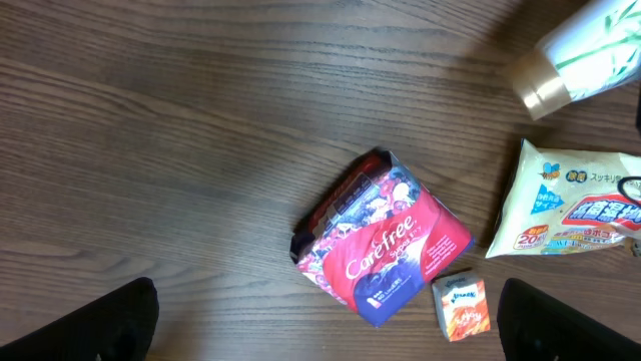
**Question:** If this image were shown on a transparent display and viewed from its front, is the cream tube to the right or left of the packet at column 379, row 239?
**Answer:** right

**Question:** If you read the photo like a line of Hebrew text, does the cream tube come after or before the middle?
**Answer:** before

